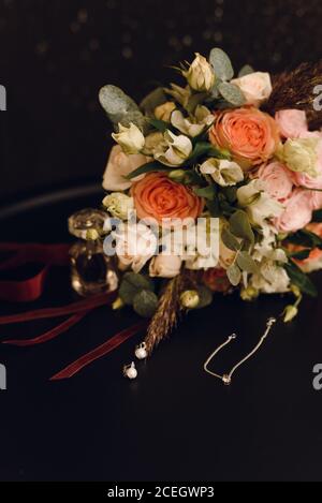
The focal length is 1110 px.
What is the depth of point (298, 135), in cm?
104.3
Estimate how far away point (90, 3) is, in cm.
143.6
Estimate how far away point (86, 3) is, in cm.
143.7
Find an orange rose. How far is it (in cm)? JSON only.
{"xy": [164, 198], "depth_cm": 102.5}
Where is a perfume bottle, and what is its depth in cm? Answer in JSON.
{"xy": [90, 254], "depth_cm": 110.4}
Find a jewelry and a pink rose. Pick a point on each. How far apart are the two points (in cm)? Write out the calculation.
Jewelry: at (232, 337), depth ≈ 103.4 cm
Pink rose: at (295, 212), depth ≈ 104.1 cm
Gap across the image ≈ 13.1 cm
Depth gap = 104.1 − 103.4 = 0.7 cm
Distance = √(gap across the image² + depth gap²) = √(13.1² + 0.7²) = 13.1 cm
